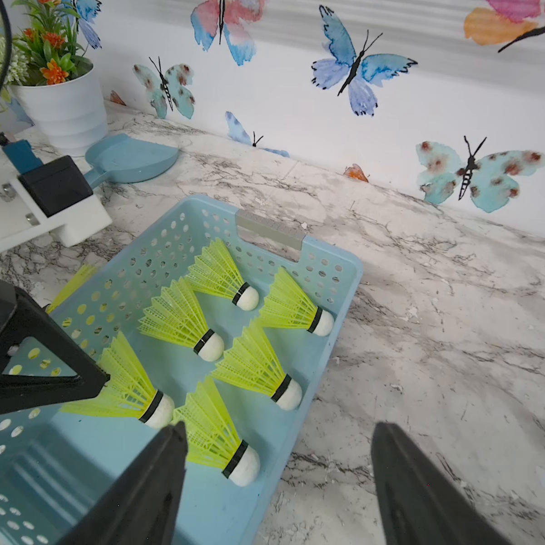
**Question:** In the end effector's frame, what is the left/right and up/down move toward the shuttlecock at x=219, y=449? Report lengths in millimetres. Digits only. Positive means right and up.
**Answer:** (-41, -132)

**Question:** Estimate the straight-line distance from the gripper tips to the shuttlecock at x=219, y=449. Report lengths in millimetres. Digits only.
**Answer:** 166

